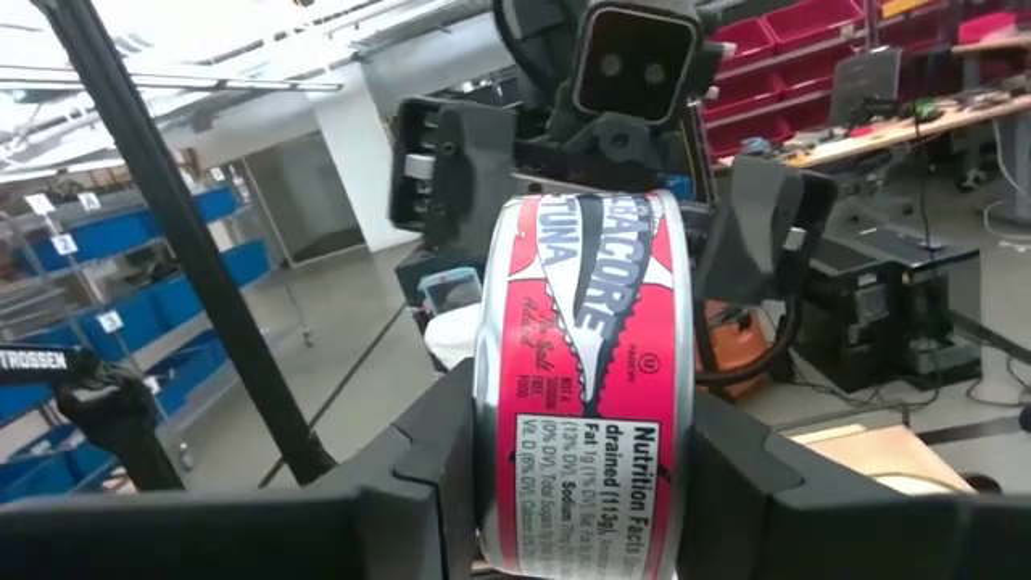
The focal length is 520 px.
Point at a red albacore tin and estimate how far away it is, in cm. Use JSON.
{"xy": [585, 347], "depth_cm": 8.1}
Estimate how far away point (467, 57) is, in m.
4.901
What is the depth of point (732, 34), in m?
3.857
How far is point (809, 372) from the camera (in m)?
2.332
